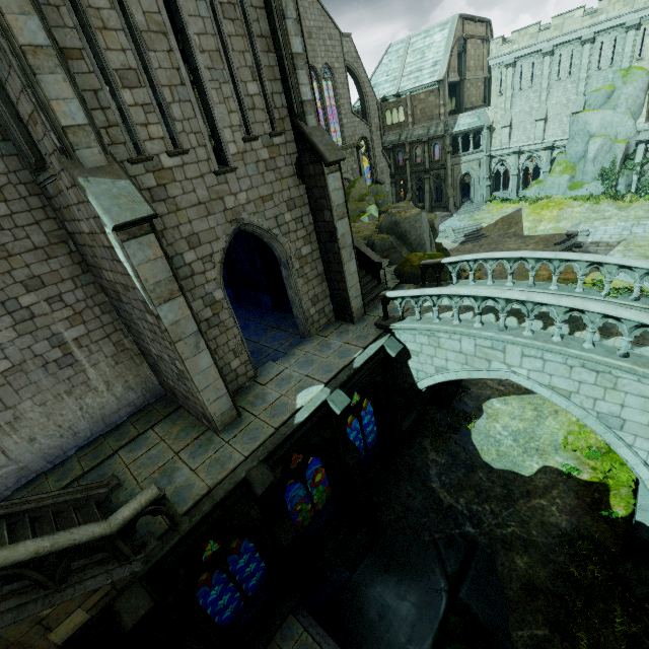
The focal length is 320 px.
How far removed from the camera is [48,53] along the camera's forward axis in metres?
5.86

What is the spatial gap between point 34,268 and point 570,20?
4669 centimetres

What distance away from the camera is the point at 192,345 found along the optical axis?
834 centimetres

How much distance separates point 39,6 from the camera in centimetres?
580

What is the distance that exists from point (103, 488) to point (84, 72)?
9.56 m

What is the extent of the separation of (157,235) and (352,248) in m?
7.05

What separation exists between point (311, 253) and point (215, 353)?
512 centimetres

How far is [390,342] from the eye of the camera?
39.0 feet

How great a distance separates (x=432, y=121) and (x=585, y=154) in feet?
55.6

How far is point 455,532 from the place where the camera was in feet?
38.7

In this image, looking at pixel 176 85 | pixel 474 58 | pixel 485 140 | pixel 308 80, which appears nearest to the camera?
pixel 176 85

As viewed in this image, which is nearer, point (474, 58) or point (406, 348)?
point (406, 348)

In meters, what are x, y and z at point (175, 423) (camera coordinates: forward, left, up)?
(10.27, 4.70, -3.13)

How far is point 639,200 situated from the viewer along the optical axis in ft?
104

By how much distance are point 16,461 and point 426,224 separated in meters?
20.2

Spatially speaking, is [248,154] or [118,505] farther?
[248,154]

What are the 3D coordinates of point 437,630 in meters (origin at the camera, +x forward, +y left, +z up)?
(9.66, -3.37, -9.11)

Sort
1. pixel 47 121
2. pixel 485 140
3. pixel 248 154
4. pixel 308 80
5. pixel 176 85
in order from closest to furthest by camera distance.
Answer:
pixel 47 121 → pixel 176 85 → pixel 248 154 → pixel 308 80 → pixel 485 140

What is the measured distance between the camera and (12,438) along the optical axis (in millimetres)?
9000

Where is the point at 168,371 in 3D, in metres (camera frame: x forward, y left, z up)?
(9.68, 4.64, -1.41)

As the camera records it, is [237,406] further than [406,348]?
No

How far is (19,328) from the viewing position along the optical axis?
29.3ft

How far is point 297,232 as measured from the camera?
11578mm
